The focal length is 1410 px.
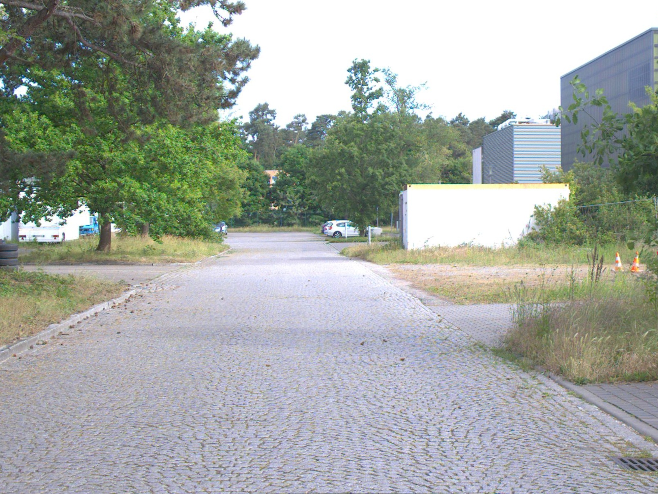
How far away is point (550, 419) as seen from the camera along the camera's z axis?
37.0 feet

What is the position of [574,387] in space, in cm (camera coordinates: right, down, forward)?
(242, 137, 1382)

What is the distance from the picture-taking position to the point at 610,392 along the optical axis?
13247 mm

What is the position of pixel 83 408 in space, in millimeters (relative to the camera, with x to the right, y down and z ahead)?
(-2045, 1331, 11757)

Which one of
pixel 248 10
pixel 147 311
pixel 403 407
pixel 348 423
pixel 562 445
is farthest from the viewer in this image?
pixel 248 10

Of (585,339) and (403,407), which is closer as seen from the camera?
(403,407)

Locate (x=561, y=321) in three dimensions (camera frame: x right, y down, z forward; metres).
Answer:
(2.71, 0.86, 16.38)

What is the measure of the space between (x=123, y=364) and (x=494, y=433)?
5.97 metres

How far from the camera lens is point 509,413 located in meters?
11.5

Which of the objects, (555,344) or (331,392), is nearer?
(331,392)

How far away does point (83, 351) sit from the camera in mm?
17013

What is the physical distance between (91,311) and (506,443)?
45.9 ft

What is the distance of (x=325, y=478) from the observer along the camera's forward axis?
8.47 m

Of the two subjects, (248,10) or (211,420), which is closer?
(211,420)

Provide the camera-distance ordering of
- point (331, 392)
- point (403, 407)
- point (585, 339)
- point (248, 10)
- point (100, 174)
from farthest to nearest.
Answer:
point (100, 174)
point (248, 10)
point (585, 339)
point (331, 392)
point (403, 407)

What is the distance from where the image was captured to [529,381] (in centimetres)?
1413

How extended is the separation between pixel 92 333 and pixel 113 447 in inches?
414

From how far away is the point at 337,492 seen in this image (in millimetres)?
7970

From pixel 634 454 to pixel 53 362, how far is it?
8.03 metres

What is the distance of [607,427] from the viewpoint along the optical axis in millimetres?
11228

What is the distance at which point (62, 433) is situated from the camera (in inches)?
410

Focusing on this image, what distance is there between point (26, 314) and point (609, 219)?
35.4m

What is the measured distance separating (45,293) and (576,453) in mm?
16016
